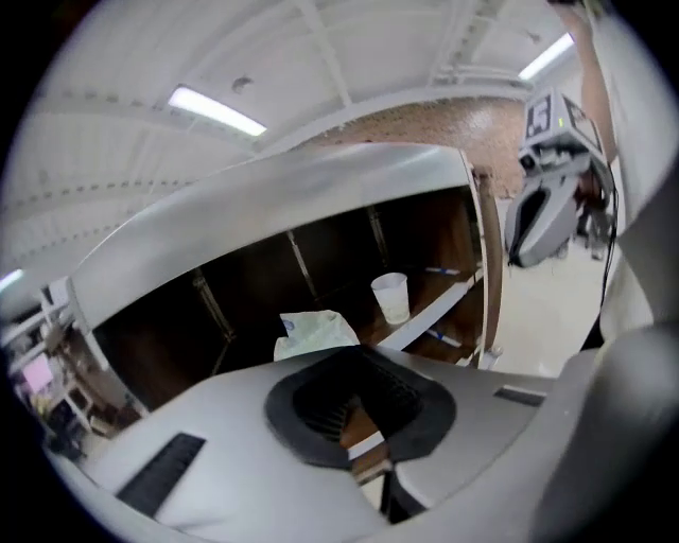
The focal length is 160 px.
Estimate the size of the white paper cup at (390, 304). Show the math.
Actual size ≈ 10.1 cm
Opposite edges: (388, 274), (392, 323)
Size in the image = √((392 − 388)² + (323 − 274)²) = 49 px
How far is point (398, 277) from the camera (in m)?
0.316
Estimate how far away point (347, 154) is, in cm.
15.9
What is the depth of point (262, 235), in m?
0.134
